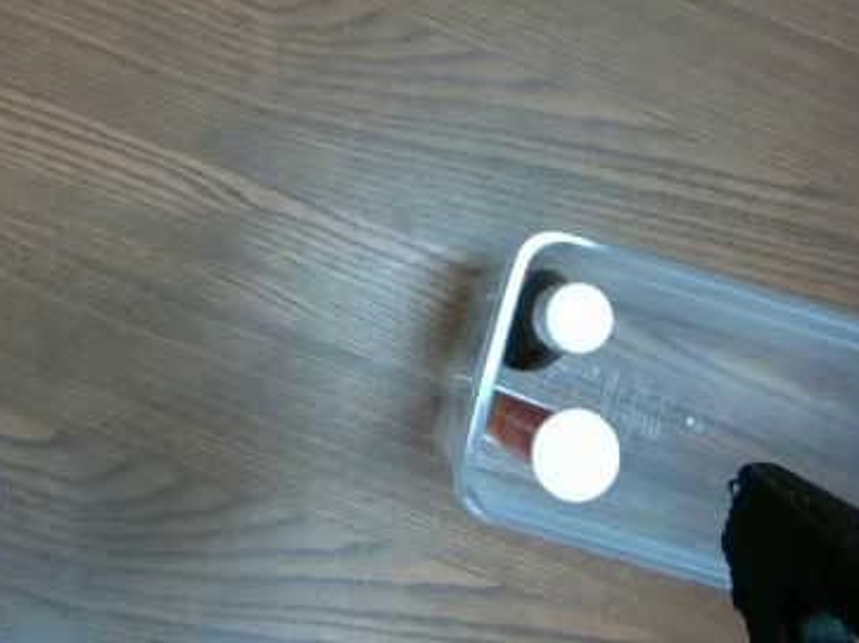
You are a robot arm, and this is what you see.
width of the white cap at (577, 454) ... 3.4cm
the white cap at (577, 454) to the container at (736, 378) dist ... 21.2cm
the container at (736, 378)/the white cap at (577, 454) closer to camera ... The white cap
